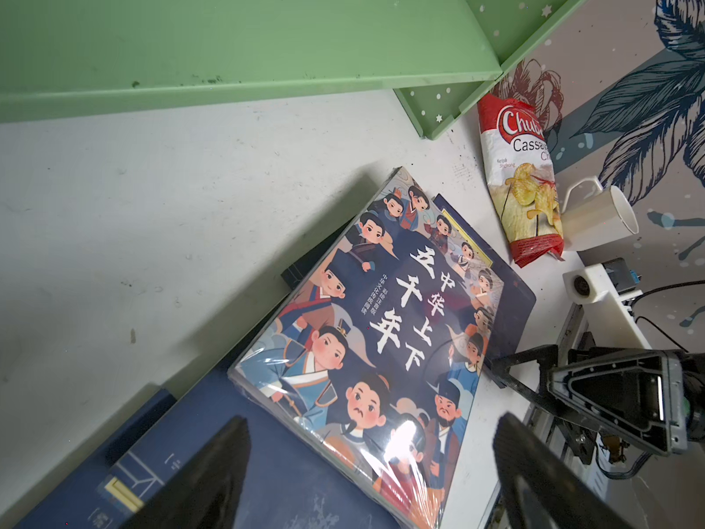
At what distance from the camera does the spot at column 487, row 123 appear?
~0.458 m
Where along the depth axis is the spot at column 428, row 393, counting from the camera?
~0.233 m
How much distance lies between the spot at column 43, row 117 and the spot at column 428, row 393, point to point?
~0.249 m
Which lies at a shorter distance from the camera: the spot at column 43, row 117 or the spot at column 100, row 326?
the spot at column 43, row 117
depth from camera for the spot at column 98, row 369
~0.179 m
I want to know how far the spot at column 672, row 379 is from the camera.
~0.201 m
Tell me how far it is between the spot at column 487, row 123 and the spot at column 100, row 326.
~0.516 m
